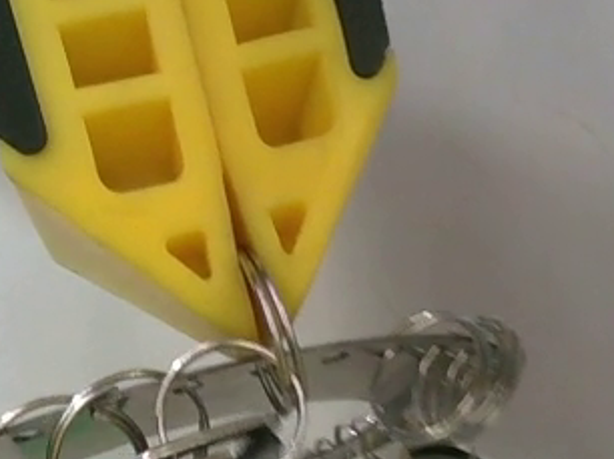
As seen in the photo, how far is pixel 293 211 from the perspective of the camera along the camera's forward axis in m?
0.100

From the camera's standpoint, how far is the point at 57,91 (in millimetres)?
92

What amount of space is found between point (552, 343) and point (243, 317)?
0.268m

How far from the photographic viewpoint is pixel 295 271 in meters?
0.100

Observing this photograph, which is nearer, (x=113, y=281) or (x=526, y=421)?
(x=113, y=281)

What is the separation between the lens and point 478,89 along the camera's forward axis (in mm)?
404

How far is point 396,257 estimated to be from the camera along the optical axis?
0.346 metres

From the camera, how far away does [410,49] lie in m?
0.411

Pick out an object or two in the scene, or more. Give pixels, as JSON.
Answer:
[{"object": "keyring", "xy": [283, 355]}]

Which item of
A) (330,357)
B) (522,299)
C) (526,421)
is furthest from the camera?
(522,299)

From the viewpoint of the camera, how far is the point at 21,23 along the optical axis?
9.1 centimetres

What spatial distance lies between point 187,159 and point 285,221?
15mm

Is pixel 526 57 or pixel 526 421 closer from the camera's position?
pixel 526 421

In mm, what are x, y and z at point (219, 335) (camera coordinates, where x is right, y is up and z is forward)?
(-11, -14, 100)

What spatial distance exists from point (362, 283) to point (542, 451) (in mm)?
98

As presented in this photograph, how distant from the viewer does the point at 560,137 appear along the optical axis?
1.305 feet

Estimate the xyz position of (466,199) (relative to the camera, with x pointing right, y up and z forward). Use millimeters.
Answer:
(73, 14, 368)

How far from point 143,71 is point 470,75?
33.0 cm
